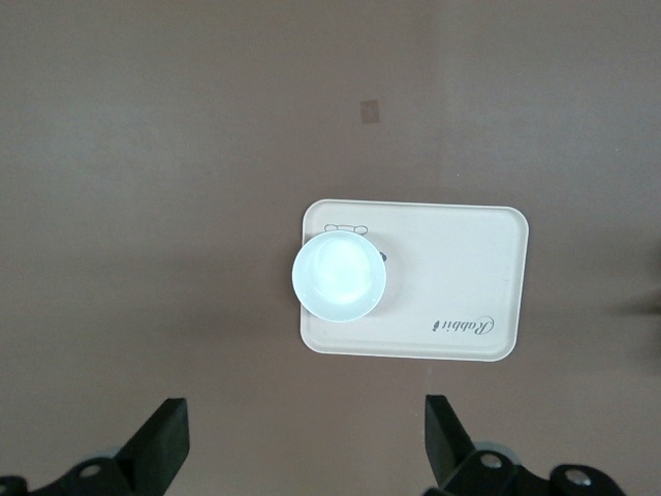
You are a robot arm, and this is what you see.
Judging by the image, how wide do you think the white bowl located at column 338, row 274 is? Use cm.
11.9 centimeters.
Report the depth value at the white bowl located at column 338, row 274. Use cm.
54.5 centimeters.
